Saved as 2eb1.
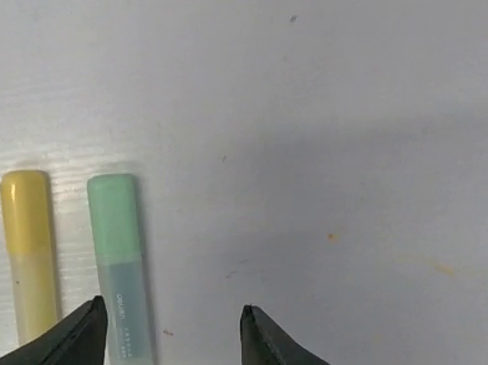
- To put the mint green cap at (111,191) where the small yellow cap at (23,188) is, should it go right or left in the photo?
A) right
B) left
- B
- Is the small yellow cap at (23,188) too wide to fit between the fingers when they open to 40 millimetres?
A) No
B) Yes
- A
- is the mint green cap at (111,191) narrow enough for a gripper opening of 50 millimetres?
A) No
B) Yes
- B
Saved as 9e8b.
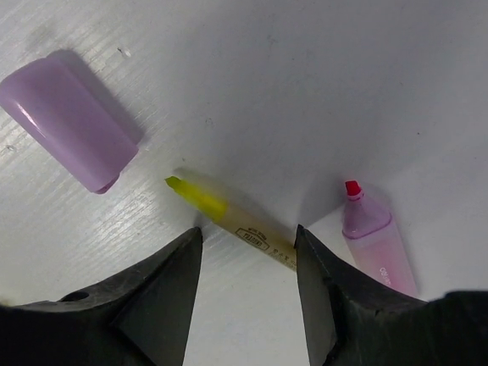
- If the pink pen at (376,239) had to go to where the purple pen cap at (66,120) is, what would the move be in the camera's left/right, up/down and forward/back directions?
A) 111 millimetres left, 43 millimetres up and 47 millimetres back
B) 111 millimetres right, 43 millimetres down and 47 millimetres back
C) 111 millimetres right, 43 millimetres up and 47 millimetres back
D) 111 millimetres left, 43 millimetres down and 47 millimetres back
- A
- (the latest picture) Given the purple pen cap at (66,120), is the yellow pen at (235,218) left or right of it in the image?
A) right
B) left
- A
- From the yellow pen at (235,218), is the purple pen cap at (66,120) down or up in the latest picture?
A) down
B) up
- B
